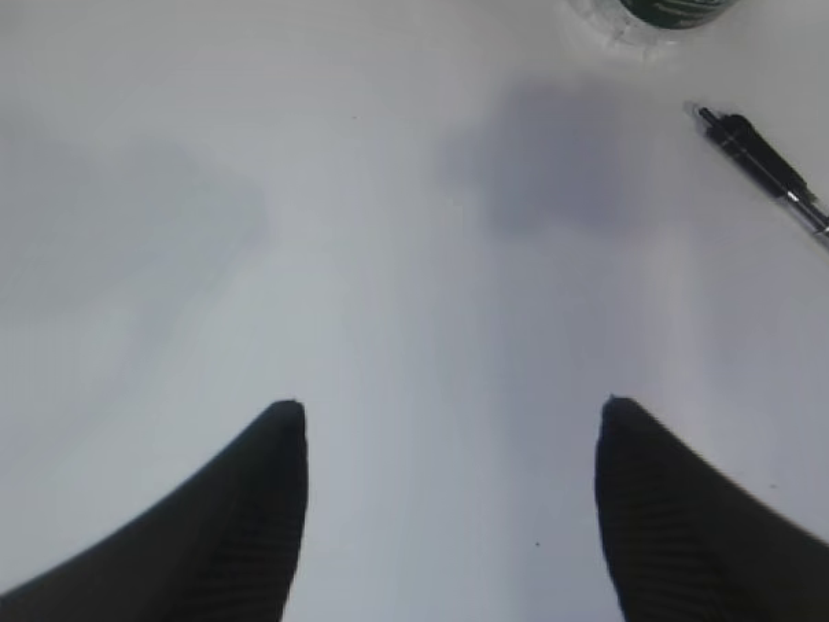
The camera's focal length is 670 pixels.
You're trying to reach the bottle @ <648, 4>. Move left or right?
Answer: right
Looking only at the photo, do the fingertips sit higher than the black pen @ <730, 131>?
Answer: no
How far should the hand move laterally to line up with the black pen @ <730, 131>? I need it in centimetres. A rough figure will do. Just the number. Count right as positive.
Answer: 12
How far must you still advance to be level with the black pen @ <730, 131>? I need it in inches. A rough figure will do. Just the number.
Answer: 8
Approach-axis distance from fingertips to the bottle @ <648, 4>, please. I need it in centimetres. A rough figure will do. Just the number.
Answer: 19
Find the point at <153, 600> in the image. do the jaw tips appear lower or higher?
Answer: higher
